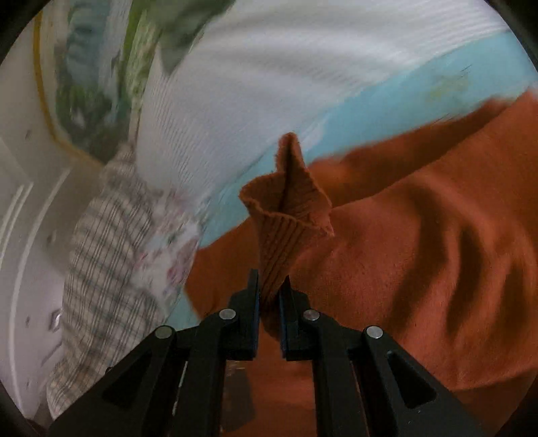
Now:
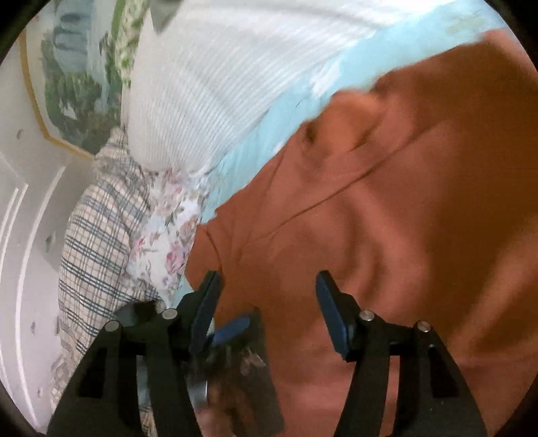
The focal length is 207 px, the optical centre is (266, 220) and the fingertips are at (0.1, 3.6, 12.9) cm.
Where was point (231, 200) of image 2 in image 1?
[229, 228]
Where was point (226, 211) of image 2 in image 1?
[224, 237]
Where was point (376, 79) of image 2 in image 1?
[348, 152]
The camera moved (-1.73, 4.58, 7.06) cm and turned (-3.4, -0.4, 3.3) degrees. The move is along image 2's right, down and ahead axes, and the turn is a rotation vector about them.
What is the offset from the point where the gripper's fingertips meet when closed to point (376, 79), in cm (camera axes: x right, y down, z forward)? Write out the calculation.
Match in image 1: (348, 152)
Lens distortion: too large to triangulate
Depth ≈ 18.7 cm
Right of the camera ≈ 13.8 cm
Down from the camera ≈ -17.8 cm
From the fingertips = (right, down, depth) - fingertips = (13.8, -17.8, 18.7) - (0.1, 3.6, 12.9) = (13.7, -21.4, 5.8) cm
If I closed now, would that point be between the fingertips? no
